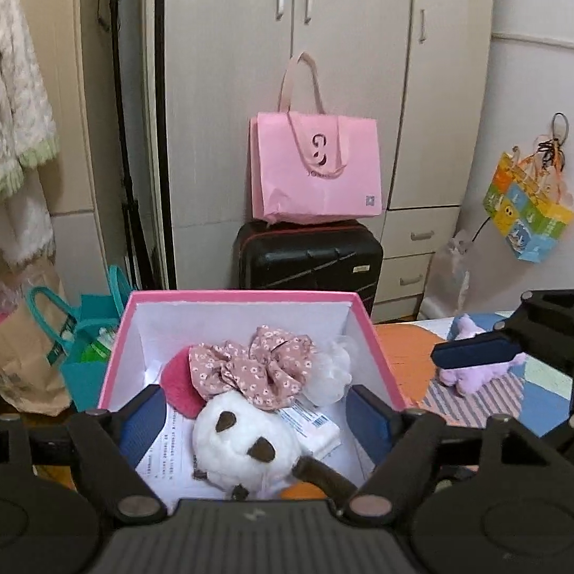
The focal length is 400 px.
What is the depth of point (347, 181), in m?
0.914
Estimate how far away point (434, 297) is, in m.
1.393
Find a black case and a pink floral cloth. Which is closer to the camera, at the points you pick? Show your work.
Black case: at (340, 255), depth ~ 92.5 cm
Pink floral cloth: at (269, 370), depth ~ 30.8 cm
Comparison: 30.8 < 92.5
Answer: pink floral cloth
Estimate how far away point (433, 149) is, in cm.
108.0
